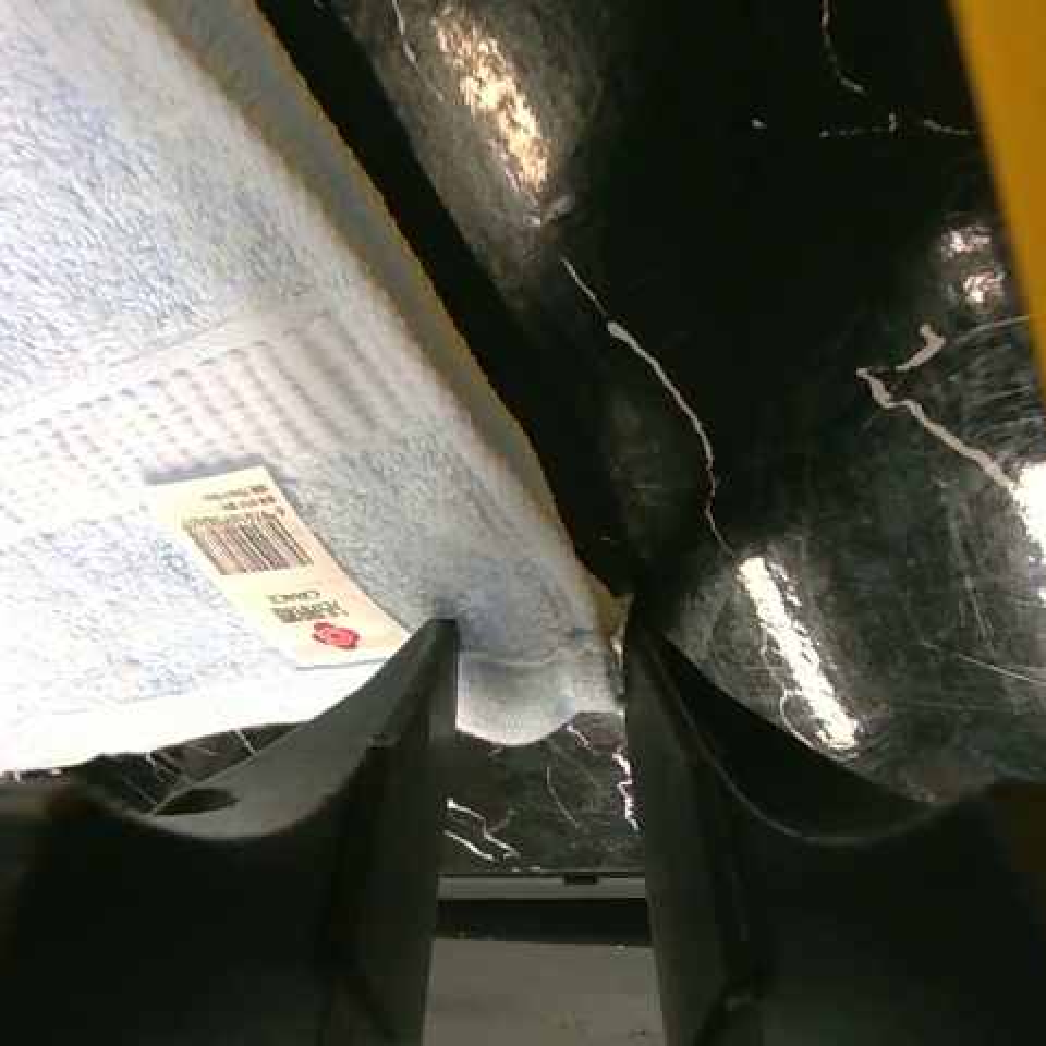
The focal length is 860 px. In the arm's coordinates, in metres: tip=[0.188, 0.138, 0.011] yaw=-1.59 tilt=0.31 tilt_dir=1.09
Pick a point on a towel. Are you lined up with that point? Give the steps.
Towel: pixel (131, 277)
Going straight down, the gripper lands at: (539, 643)
Gap right in the image ≈ -0.053 m
Gap up in the image ≈ 0.064 m
Image right, in the arm's axes = (cos(yaw), sin(yaw)) = (cos(-1.59), sin(-1.59)) = (-0.019, -1.000)
Image up, in the arm's axes = (-sin(yaw), cos(yaw)) = (1.000, -0.019)
Move = gap right × image right + gap up × image up = -0.053 × (-0.019, -1.000) + 0.064 × (1.000, -0.019) = (0.065, 0.052) m
Goal = tip + move = (0.188, 0.138) + (0.065, 0.052) = (0.253, 0.190) m
Length of the move = √(0.065² + 0.052²) = 0.083 m
Lined up (within 0.02 m)? 0.083 ≥ 0.02, so no
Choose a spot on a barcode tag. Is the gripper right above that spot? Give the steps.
Barcode tag: pixel (238, 524)
Going straight down, the gripper lands at: (539, 643)
Gap right in the image ≈ -0.049 m
Gap up in the image ≈ 0.021 m
Image right, in the arm's axes = (cos(yaw), sin(yaw)) = (cos(-1.59), sin(-1.59)) = (-0.019, -1.000)
Image up, in the arm's axes = (-sin(yaw), cos(yaw)) = (1.000, -0.019)
Move = gap right × image right + gap up × image up = -0.049 × (-0.019, -1.000) + 0.021 × (1.000, -0.019) = (0.022, 0.049) m
Goal = tip + move = (0.188, 0.138) + (0.022, 0.049) = (0.210, 0.187) m
Length of the move = √(0.022² + 0.049²) = 0.054 m
Lined up (within 0.02 m)? 0.054 ≥ 0.02, so no
